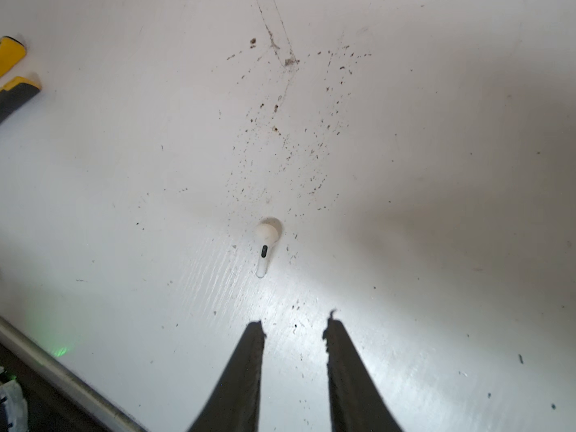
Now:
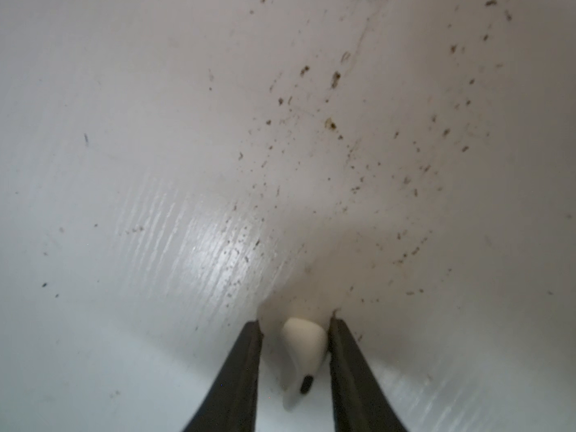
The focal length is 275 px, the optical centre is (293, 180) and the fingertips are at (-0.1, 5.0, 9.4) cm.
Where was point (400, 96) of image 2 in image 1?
[306, 112]
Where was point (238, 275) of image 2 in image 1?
[233, 208]
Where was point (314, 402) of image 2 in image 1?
[274, 268]
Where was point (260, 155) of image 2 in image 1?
[243, 146]
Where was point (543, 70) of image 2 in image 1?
[370, 94]
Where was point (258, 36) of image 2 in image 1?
[240, 93]
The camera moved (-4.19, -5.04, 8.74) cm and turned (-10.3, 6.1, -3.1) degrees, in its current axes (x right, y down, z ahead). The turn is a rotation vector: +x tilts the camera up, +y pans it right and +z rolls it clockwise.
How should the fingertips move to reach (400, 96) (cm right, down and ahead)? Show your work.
In image 1: (306, 112)
Lens distortion: small
Corrected for the turn = (306, 112) rotated by (10.3, -6.1, 3.1) degrees = (282, 57)
Shift in x = 282 − 400 = -118 px
Pixels from centre = 282 − 293 = -11 px
Depth = (focal length × move right − pixels from centre × move ahead) / shift = (275 × (-4.19) − (-11) × 8.74) / (-118) = (-1152.25 − (-96.14)) / (-118) = -1056.11 / (-118) = 9.0 cm
Right of the camera = (x − centre x) × depth / focal length = (400 − 293) × 9.0 / 275 = 3.5 cm
Down from the camera = (y − centre y) × depth / focal length = (96 − 180) × 9.0 / 275 = -2.7 cm
From the fingertips = (right, down, depth) − fingertips = (3.5, -2.7, 9.0) − (-0.1, 5.0, 9.4) = (3.6, -7.7, -0.4) cm
Would the fingertips close on that exact spot? no
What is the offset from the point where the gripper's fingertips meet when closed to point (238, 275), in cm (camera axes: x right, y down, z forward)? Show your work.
In image 1: (233, 208)
Lens distortion: small
Corrected for the turn = (233, 208) rotated by (10.3, -6.1, 3.1) degrees = (201, 154)
Shift in y = 154 − 275 = -121 px
Pixels from centre = 154 − 180 = -26 px
Depth = (focal length × move down − pixels from centre × move ahead) / shift = (275 × (-5.04) − (-26) × 8.74) / (-121) = (-1386 − (-227.24)) / (-121) = -1158.76 / (-121) = 9.6 cm
Right of the camera ≈ -1.9 cm
Down from the camera ≈ 3.1 cm
From the fingertips = (right, down, depth) − fingertips = (-1.9, 3.1, 9.6) − (-0.1, 5.0, 9.4) = (-1.8, -1.9, 0.2) cm
Would the fingertips close on that exact spot? maybe
